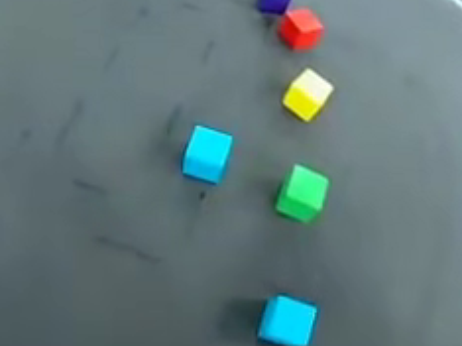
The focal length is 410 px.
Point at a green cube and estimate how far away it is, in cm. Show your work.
Pixel: (301, 199)
Endpoints: (293, 216), (313, 171)
Apparent size = √((313 - 293)² + (216 - 171)²) = 49 px
Physical size ≈ 3.9 cm
Depth = focal length × physical size / apparent size = 410 × 3.9 / 49 = 32.6 cm
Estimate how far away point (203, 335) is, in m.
0.30
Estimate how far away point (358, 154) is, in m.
0.37
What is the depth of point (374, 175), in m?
0.37
